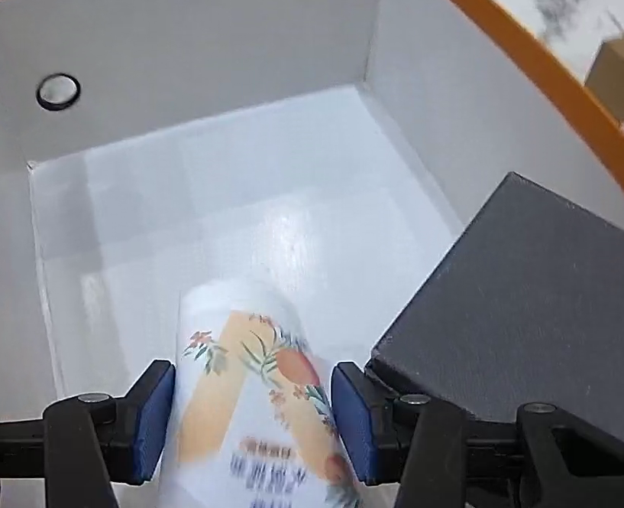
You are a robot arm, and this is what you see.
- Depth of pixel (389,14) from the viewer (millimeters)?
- 281 mm.
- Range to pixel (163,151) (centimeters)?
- 29.8 cm.
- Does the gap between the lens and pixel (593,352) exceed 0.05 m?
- Yes.
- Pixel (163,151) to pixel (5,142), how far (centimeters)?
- 8.7 cm.
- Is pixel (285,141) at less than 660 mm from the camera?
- Yes.
